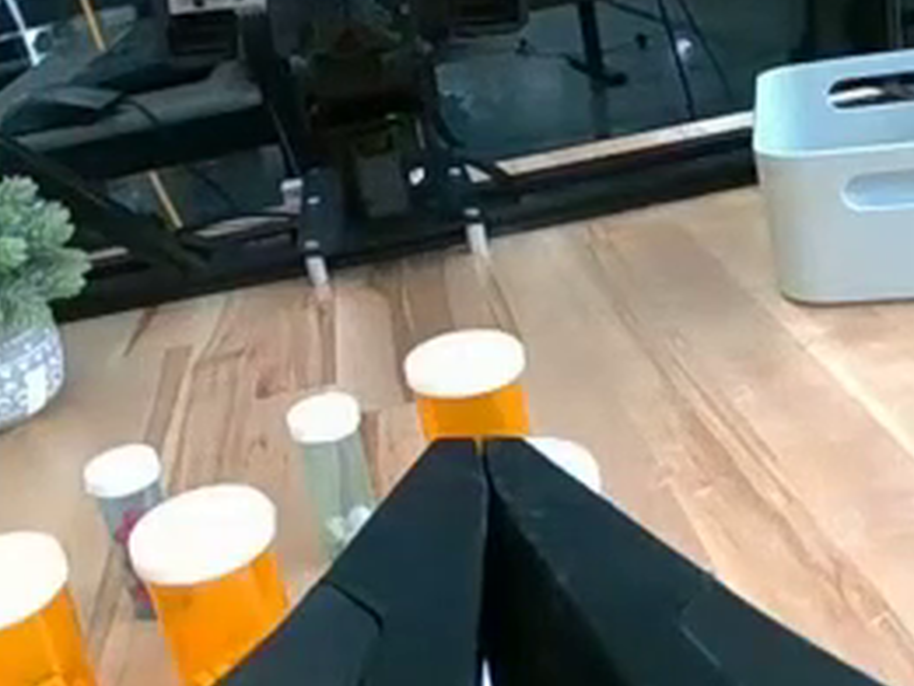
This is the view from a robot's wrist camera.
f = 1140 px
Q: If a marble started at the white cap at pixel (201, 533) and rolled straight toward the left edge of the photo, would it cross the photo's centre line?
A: No
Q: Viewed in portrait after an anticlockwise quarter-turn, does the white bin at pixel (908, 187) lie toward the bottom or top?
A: Top
